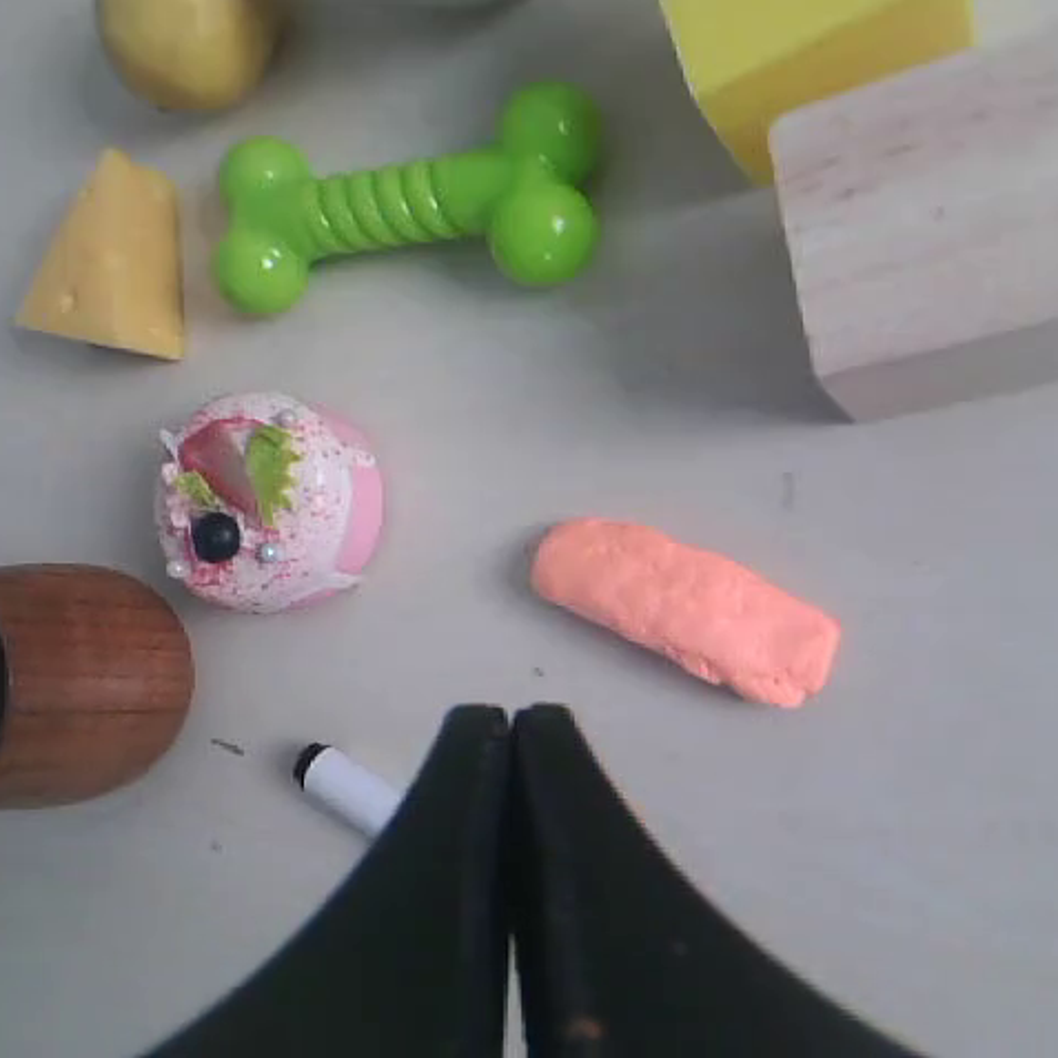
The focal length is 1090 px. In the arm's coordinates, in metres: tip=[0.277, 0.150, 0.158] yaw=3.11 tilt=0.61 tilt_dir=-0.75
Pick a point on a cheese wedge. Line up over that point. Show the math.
Cheese wedge: at (107, 287)
Going straight down, the gripper lands at: (813, 641)
Offset right in the image: about -0.232 m
Offset up in the image: about 0.104 m
Image right, in the arm's axes = (cos(yaw), sin(yaw)) = (cos(3.11), sin(3.11)) = (-1.000, 0.032)
Image up, in the arm's axes = (-sin(yaw), cos(yaw)) = (-0.032, -1.000)
Move = offset right * image right + offset up * image up = -0.232 * (-1.000, 0.032) + 0.104 * (-0.032, -1.000) = (0.229, -0.111) m
New position = tip + move = (0.277, 0.150) + (0.229, -0.111) = (0.506, 0.039) m
Length of the move = sqrt(0.229^2 + (-0.111)^2) = 0.254 m
Lined up to begin with (within 0.02 m)? 0.254 >= 0.02, so no
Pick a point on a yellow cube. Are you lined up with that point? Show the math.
Yellow cube: at (761, 54)
Going straight down, the gripper lands at: (813, 641)
Offset right in the image: about -0.006 m
Offset up in the image: about 0.133 m
Image right, in the arm's axes = (cos(yaw), sin(yaw)) = (cos(3.11), sin(3.11)) = (-1.000, 0.032)
Image up, in the arm's axes = (-sin(yaw), cos(yaw)) = (-0.032, -1.000)
Move = offset right * image right + offset up * image up = -0.006 * (-1.000, 0.032) + 0.133 * (-0.032, -1.000) = (0.002, -0.133) m
New position = tip + move = (0.277, 0.150) + (0.002, -0.133) = (0.279, 0.017) m
Length of the move = sqrt(0.002^2 + (-0.133)^2) = 0.133 m
Lined up (within 0.02 m)? 0.133 >= 0.02, so no
